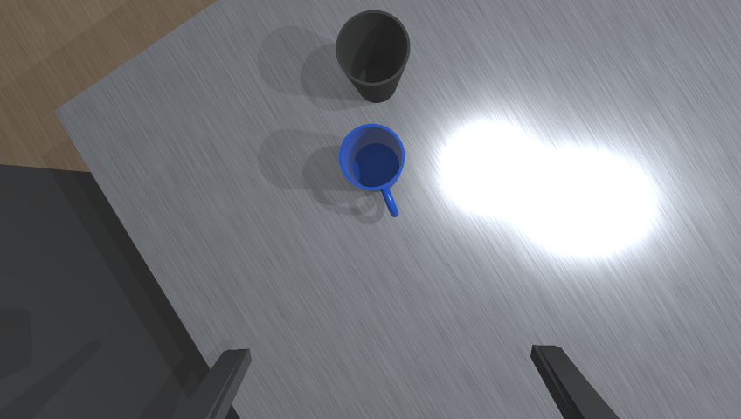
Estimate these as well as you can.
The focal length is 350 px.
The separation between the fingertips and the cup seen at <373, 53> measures 16.4 inches.
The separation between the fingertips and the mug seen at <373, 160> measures 15.1 inches.
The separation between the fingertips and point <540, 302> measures 17.1 inches.
